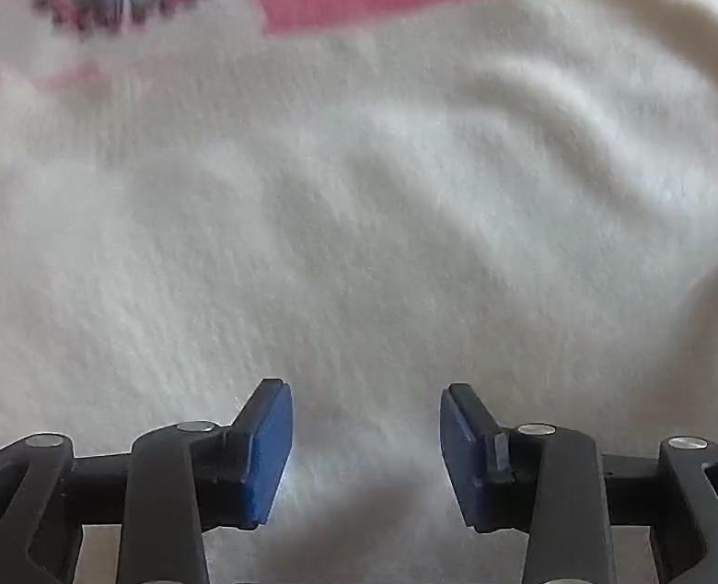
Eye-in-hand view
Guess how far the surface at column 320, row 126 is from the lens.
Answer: ~25.0 centimeters
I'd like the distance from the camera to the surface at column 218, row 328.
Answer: ~18.0 centimeters
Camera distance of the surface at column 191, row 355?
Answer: ~17.3 centimeters
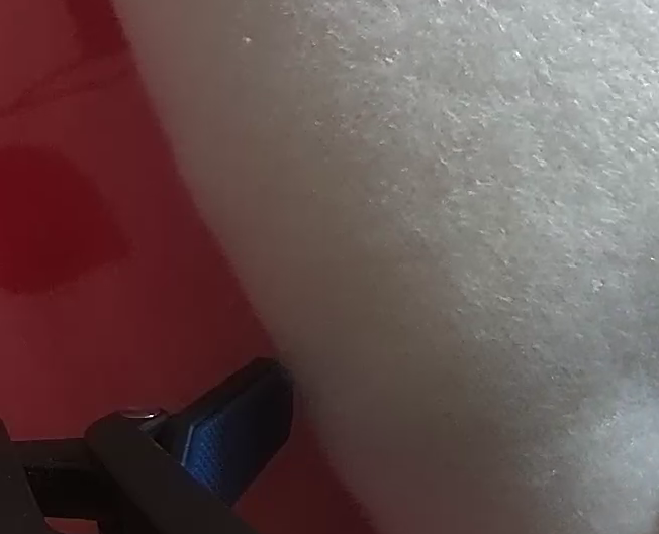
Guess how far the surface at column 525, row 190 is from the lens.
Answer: ~12.4 centimeters
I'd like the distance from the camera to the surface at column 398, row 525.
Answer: ~12.6 centimeters
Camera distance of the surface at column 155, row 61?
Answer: ~15.1 centimeters
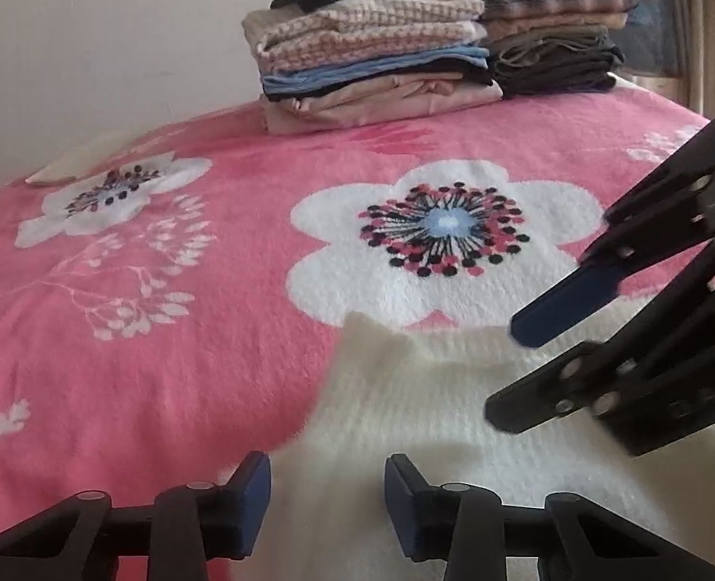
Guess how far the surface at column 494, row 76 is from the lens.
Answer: ~61.0 centimeters
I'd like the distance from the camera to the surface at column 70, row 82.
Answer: ~131.3 centimeters
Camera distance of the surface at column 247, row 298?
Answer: ~31.3 centimeters
